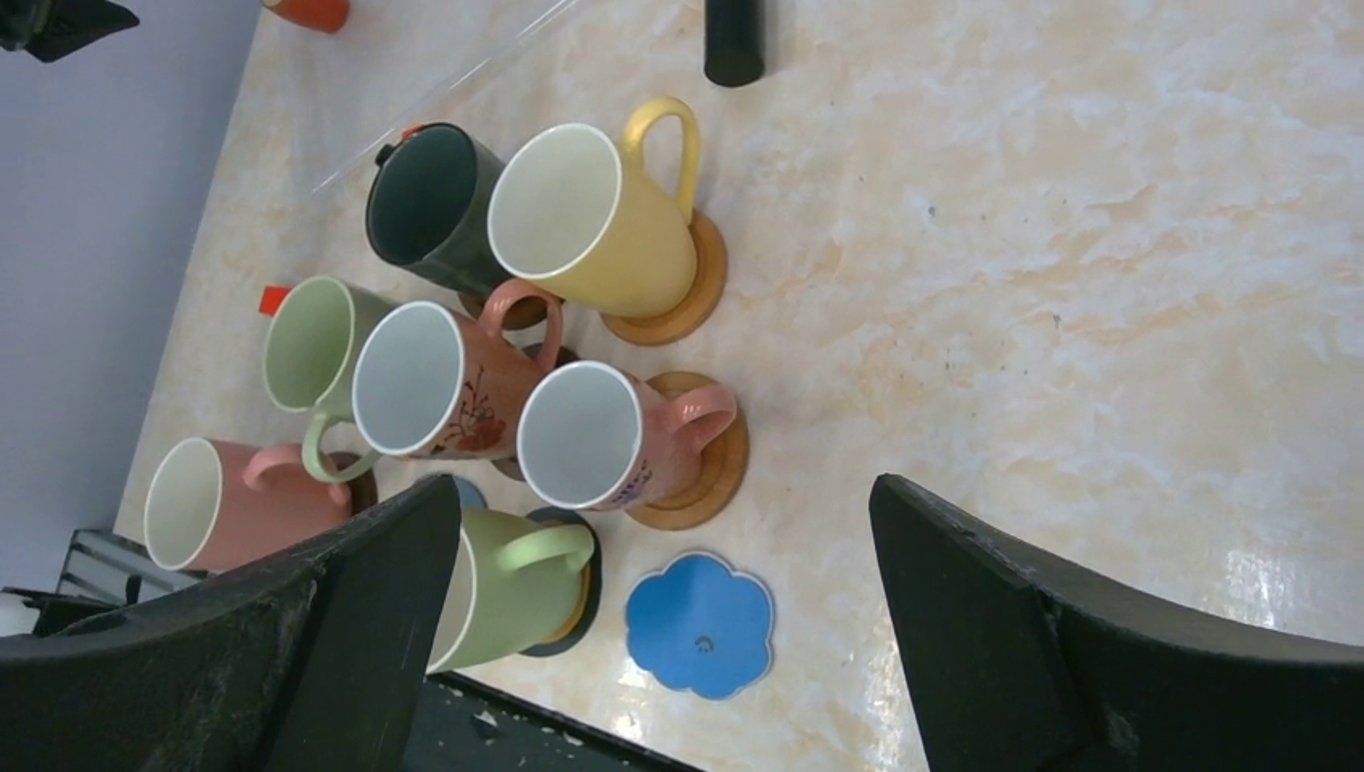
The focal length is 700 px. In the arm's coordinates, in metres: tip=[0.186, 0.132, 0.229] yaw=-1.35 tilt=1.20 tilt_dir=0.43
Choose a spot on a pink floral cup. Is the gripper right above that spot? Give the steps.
Pink floral cup: pixel (613, 441)
Spot straight below the gripper: (883, 545)
Gap right in the picture ≈ -0.111 m
Gap up in the picture ≈ 0.049 m
Picture right, in the arm's axes = (cos(yaw), sin(yaw)) = (cos(-1.35), sin(-1.35)) = (0.219, -0.976)
Picture up, in the arm's axes = (-sin(yaw), cos(yaw)) = (0.976, 0.219)
Move = gap right × picture right + gap up × picture up = -0.111 × (0.219, -0.976) + 0.049 × (0.976, 0.219) = (0.024, 0.119) m
New position = tip + move = (0.186, 0.132) + (0.024, 0.119) = (0.210, 0.251) m
Distance to move = √(0.024² + 0.119²) = 0.121 m
Lined up (within 0.02 m)? 0.121 ≥ 0.02, so no
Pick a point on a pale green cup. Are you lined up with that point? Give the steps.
Pale green cup: pixel (328, 314)
Spot straight below the gripper: (883, 545)
Gap right in the picture ≈ -0.335 m
Gap up in the picture ≈ 0.155 m
Picture right, in the arm's axes = (cos(yaw), sin(yaw)) = (cos(-1.35), sin(-1.35)) = (0.219, -0.976)
Picture up, in the arm's axes = (-sin(yaw), cos(yaw)) = (0.976, 0.219)
Move = gap right × picture right + gap up × picture up = -0.335 × (0.219, -0.976) + 0.155 × (0.976, 0.219) = (0.078, 0.361) m
New position = tip + move = (0.186, 0.132) + (0.078, 0.361) = (0.264, 0.493) m
Distance to move = √(0.078² + 0.361²) = 0.369 m
Lined up (within 0.02 m)? 0.369 ≥ 0.02, so no
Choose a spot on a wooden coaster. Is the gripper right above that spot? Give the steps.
Wooden coaster: pixel (665, 328)
Spot straight below the gripper: (883, 545)
Gap right in the picture ≈ -0.114 m
Gap up in the picture ≈ 0.128 m
Picture right, in the arm's axes = (cos(yaw), sin(yaw)) = (cos(-1.35), sin(-1.35)) = (0.219, -0.976)
Picture up, in the arm's axes = (-sin(yaw), cos(yaw)) = (0.976, 0.219)
Move = gap right × picture right + gap up × picture up = -0.114 × (0.219, -0.976) + 0.128 × (0.976, 0.219) = (0.100, 0.139) m
New position = tip + move = (0.186, 0.132) + (0.100, 0.139) = (0.286, 0.271) m
Distance to move = √(0.100² + 0.139²) = 0.171 m
Lined up (within 0.02 m)? 0.171 ≥ 0.02, so no
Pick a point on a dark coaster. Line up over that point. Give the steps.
Dark coaster: pixel (594, 583)
Spot straight below the gripper: (883, 545)
Gap right in the picture ≈ -0.168 m
Gap up in the picture ≈ -0.017 m
Picture right, in the arm's axes = (cos(yaw), sin(yaw)) = (cos(-1.35), sin(-1.35)) = (0.219, -0.976)
Picture up, in the arm's axes = (-sin(yaw), cos(yaw)) = (0.976, 0.219)
Move = gap right × picture right + gap up × picture up = -0.168 × (0.219, -0.976) + (-0.017) × (0.976, 0.219) = (-0.053, 0.160) m
New position = tip + move = (0.186, 0.132) + (-0.053, 0.160) = (0.133, 0.292) m
Distance to move = √((-0.053)² + 0.160²) = 0.169 m
Lined up to begin with (within 0.02 m)? 0.169 ≥ 0.02, so no
